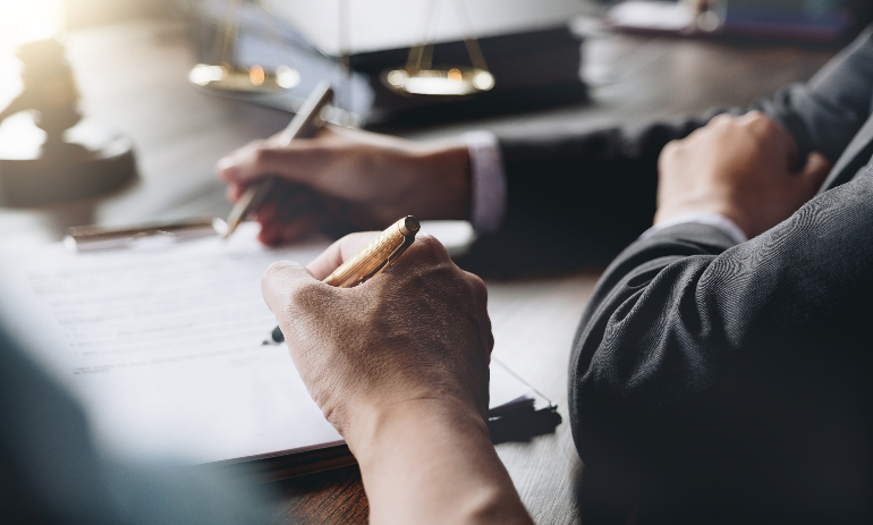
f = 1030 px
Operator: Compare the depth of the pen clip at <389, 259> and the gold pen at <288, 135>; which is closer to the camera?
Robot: The pen clip sits closer.
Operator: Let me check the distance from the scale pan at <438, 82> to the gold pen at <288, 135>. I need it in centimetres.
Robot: Around 19.2cm, point to point.
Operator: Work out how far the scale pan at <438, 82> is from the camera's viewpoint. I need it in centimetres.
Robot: Looks like 89.5cm.
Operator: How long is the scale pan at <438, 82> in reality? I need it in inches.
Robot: 3.8in.
